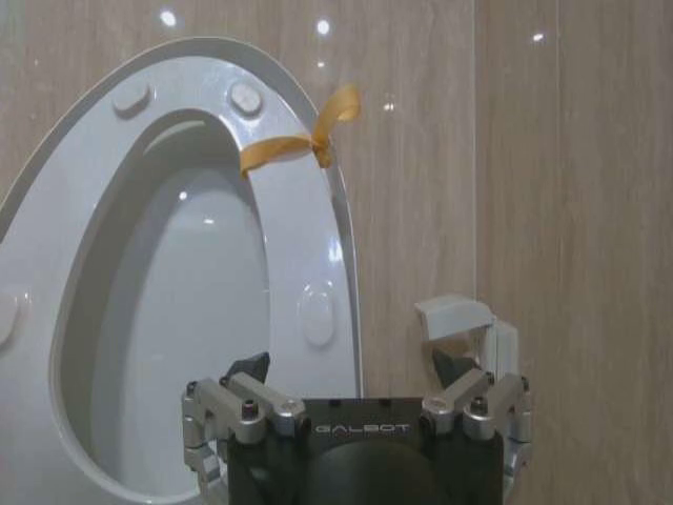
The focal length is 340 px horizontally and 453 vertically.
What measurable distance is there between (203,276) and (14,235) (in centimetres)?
17.8

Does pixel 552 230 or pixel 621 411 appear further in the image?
pixel 552 230

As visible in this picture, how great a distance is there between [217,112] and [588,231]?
451mm

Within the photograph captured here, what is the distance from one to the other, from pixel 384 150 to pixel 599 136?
388 mm

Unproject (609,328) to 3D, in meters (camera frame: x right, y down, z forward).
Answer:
(0.304, 0.060, 0.389)

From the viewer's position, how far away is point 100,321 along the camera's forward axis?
1.227 feet

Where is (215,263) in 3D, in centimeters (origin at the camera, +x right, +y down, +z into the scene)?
(-15.2, 0.4, 41.3)

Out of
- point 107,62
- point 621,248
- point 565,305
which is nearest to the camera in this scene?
point 621,248

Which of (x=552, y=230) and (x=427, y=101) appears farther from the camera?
(x=427, y=101)

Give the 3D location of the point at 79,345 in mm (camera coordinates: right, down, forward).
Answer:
(-269, 67, 350)

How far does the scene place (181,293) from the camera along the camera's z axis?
1.338 feet

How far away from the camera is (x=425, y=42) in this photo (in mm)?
744

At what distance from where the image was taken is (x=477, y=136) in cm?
71.8

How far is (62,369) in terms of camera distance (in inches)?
12.95

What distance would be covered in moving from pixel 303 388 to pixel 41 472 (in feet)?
0.776

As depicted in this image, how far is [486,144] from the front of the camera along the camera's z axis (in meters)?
0.681

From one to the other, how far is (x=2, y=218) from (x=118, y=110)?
13.9cm

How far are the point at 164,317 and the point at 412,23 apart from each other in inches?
26.06

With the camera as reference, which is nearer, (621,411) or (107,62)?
(621,411)

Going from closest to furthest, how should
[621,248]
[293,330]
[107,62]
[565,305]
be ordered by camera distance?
1. [293,330]
2. [621,248]
3. [565,305]
4. [107,62]

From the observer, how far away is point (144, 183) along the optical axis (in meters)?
0.394

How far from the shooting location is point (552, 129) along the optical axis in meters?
0.484

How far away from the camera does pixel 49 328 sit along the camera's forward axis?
322mm
